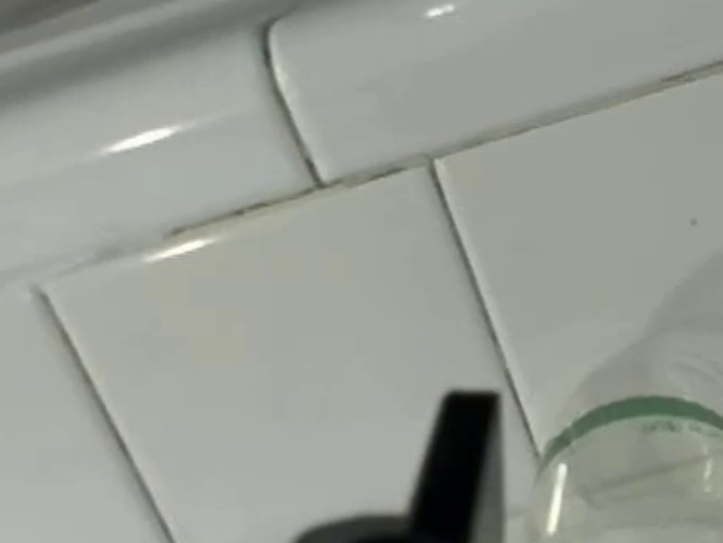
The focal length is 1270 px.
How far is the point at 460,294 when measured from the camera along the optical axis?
0.352m

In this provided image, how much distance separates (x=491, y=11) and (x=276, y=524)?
0.546ft

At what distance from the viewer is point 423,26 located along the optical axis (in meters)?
0.326

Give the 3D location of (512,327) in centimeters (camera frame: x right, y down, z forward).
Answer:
(4.2, 1.5, 35.4)

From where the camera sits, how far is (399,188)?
0.342 metres

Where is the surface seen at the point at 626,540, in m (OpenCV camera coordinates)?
(0.080, 0.082, 0.377)

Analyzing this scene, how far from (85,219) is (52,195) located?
0.010m

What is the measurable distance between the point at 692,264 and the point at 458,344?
0.069 metres

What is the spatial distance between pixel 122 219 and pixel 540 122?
0.373 feet

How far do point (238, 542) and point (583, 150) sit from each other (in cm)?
15.9

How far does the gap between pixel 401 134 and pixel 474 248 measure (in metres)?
0.037

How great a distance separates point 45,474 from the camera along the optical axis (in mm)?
390

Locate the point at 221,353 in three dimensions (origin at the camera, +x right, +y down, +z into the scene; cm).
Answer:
(-3.8, 2.3, 36.8)

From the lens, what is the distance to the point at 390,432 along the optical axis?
14.65 inches

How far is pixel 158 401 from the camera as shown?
37.7cm

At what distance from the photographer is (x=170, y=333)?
0.368 m

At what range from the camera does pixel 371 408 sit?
370mm

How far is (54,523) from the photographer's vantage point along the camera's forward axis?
0.397m
